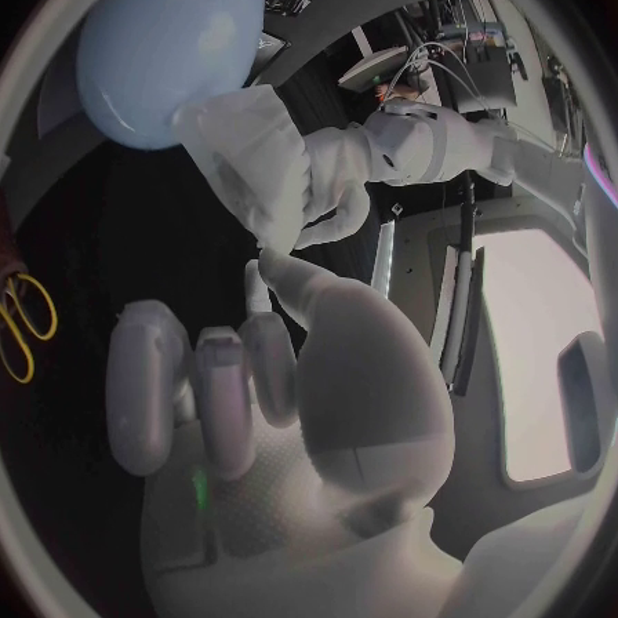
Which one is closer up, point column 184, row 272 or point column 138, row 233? Point column 138, row 233
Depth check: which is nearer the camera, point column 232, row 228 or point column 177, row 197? Point column 177, row 197
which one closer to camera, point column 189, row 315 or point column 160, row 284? Point column 160, row 284
